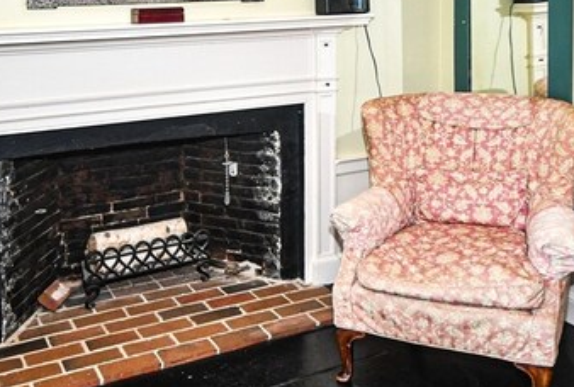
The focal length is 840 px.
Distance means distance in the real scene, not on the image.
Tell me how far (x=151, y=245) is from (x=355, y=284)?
1.30 meters

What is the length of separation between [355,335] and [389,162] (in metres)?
0.73

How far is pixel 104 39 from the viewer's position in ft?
10.1

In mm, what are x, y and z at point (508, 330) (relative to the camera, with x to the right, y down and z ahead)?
(690, 425, 2644)

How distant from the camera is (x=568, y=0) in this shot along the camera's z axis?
3228 millimetres

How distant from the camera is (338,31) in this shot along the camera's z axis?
3.64m

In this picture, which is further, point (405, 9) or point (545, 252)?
point (405, 9)

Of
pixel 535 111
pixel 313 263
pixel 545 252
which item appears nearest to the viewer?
pixel 545 252

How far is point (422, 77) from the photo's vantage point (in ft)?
12.9

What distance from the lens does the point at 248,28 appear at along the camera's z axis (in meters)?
3.37

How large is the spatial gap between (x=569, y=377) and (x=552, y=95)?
110 cm

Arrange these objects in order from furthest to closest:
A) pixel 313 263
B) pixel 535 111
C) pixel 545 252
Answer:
pixel 313 263 > pixel 535 111 > pixel 545 252

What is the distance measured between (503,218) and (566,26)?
2.61ft

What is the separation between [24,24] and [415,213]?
161cm

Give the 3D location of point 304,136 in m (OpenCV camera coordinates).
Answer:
(0.08, -0.25, 3.69)

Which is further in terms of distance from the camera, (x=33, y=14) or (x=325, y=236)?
(x=325, y=236)

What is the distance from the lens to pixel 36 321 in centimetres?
346

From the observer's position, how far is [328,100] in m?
3.70

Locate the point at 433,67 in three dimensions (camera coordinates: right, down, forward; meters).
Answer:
(0.69, -0.60, 3.97)

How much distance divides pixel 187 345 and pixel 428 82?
5.53 feet

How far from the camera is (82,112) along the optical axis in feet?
10.4

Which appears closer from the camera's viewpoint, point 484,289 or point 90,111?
point 484,289

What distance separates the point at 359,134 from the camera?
3864mm
